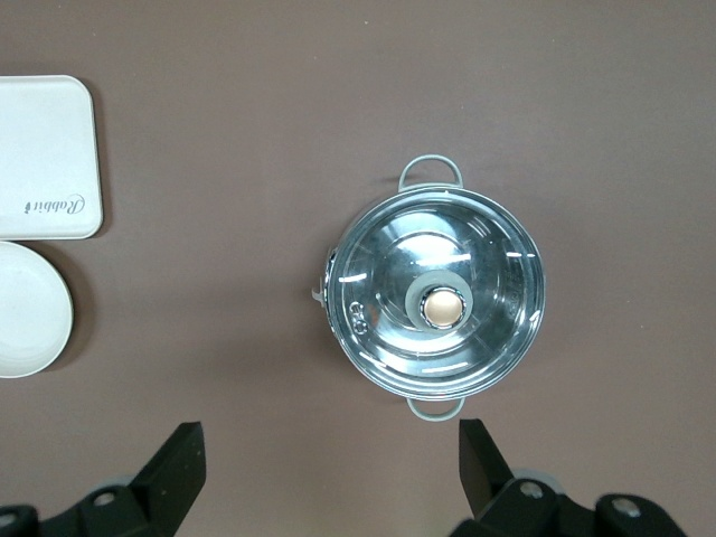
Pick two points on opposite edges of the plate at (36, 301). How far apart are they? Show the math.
Real size ~ 17.3 cm
Opposite edges: (36, 253), (36, 371)
Apparent size = 371 - 253 = 118 px
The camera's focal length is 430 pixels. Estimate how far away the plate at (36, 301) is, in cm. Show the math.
Distance from the camera = focal length * real size / apparent size = 430 * 17.3 / 118 = 63.0 cm
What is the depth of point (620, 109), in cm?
57.5
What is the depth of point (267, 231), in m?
0.608
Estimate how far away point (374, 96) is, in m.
0.581
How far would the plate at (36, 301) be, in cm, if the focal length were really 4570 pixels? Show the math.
Distance from the camera = focal length * real size / apparent size = 4570 * 17.3 / 118 = 670.0 cm
